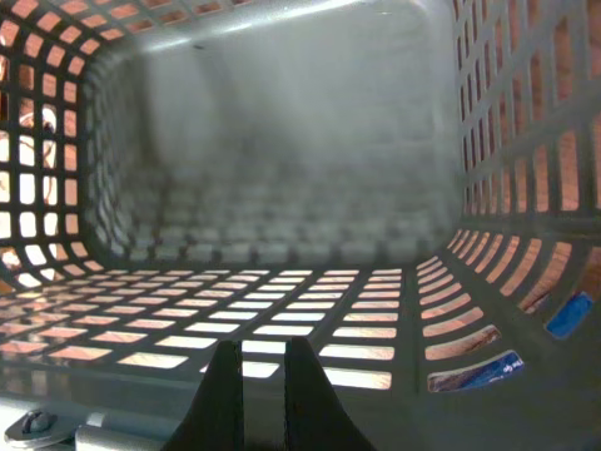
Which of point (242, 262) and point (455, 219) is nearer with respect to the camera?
point (455, 219)

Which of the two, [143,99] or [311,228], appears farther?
[143,99]

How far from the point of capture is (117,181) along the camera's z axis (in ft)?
1.313

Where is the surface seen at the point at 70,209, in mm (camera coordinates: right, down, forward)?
(-224, -15, 378)

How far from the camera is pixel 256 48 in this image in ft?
1.179

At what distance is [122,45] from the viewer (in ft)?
1.252

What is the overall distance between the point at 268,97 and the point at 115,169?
0.575ft

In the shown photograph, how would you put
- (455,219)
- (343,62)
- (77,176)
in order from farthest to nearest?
(77,176) → (343,62) → (455,219)

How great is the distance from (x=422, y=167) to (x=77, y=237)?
0.322 m

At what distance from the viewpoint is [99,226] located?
0.394 m

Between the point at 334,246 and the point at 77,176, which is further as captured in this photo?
the point at 77,176

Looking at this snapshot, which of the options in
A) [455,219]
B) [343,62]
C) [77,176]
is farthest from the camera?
[77,176]

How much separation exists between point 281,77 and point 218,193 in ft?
0.384

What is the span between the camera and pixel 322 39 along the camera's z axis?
0.342 metres

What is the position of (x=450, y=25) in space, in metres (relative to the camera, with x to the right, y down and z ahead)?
(0.109, -0.146, 0.305)

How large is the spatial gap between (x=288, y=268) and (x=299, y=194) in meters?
0.063

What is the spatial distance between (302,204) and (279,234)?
0.107 ft

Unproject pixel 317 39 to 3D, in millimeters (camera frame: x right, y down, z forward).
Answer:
(14, -157, 343)

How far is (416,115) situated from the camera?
0.320 metres

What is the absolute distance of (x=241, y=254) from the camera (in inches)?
14.25

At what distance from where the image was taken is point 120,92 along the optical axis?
15.65 inches

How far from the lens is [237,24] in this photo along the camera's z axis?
36.1 centimetres

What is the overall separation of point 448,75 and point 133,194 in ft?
0.989
